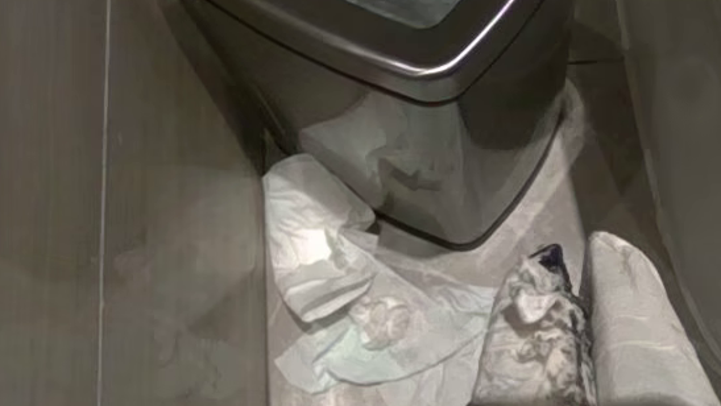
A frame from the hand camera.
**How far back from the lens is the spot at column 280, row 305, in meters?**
Around 0.723 meters

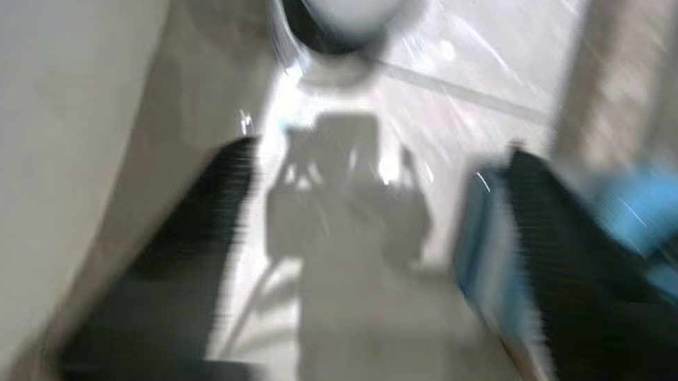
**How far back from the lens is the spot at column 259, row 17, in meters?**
Around 0.319 meters

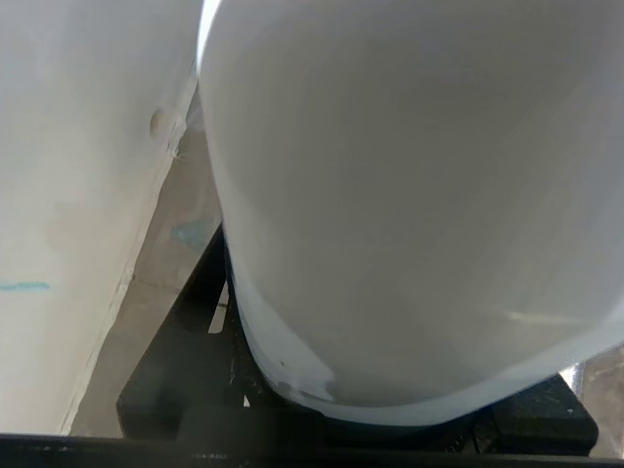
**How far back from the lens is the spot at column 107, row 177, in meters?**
Around 0.216 meters

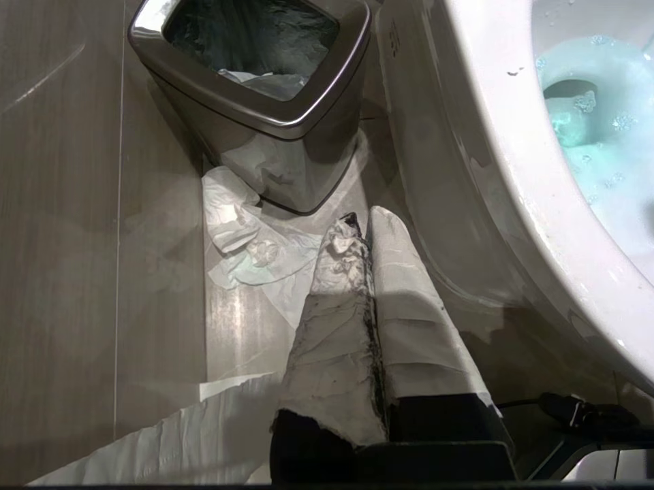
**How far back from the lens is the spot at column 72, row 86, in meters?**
Around 0.379 meters

